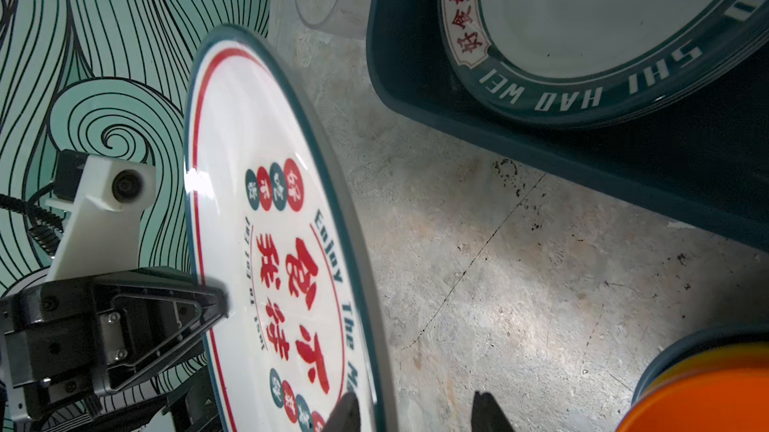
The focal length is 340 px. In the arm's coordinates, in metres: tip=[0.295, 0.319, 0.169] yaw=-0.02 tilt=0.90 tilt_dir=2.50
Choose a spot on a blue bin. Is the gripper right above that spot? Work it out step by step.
Blue bin: pixel (755, 161)
Going straight down, the gripper lands at: (598, 305)
Error right in the image ≈ 0.070 m
Error up in the image ≈ 0.074 m
Image right, in the arm's axes = (cos(yaw), sin(yaw)) = (cos(-0.02), sin(-0.02)) = (1.000, -0.020)
Image up, in the arm's axes = (-sin(yaw), cos(yaw)) = (0.020, 1.000)
Move = error right × image right + error up × image up = 0.070 × (1.000, -0.020) + 0.074 × (0.020, 1.000) = (0.071, 0.073) m
Goal = tip + move = (0.295, 0.319) + (0.071, 0.073) = (0.366, 0.392) m
Length of the move = √(0.071² + 0.073²) = 0.102 m
Lined up (within 0.02 m)? 0.102 ≥ 0.02, so no
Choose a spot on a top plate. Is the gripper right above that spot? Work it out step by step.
Top plate: pixel (595, 19)
Going straight down, the gripper lands at: (598, 305)
Error right in the image ≈ 0.009 m
Error up in the image ≈ 0.151 m
Image right, in the arm's axes = (cos(yaw), sin(yaw)) = (cos(-0.02), sin(-0.02)) = (1.000, -0.020)
Image up, in the arm's axes = (-sin(yaw), cos(yaw)) = (0.020, 1.000)
Move = error right × image right + error up × image up = 0.009 × (1.000, -0.020) + 0.151 × (0.020, 1.000) = (0.012, 0.151) m
Goal = tip + move = (0.295, 0.319) + (0.012, 0.151) = (0.307, 0.470) m
Length of the move = √(0.012² + 0.151²) = 0.151 m
Lined up (within 0.02 m)? 0.151 ≥ 0.02, so no
